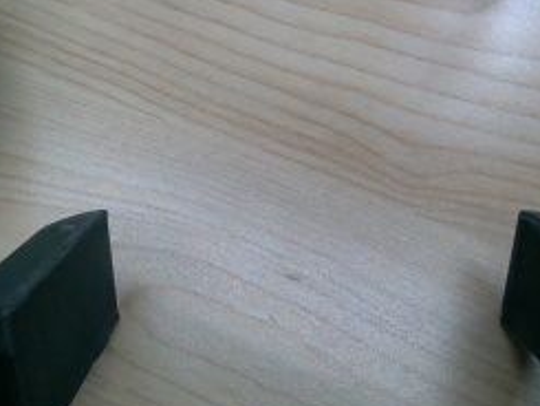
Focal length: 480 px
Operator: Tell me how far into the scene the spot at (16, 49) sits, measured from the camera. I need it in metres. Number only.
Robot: 0.137
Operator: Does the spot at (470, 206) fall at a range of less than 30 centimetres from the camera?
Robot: yes
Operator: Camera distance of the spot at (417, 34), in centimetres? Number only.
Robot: 14.0
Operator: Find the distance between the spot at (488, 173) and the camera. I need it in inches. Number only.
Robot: 4.6
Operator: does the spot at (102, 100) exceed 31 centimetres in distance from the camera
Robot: no
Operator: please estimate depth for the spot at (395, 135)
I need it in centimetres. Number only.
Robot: 12.2
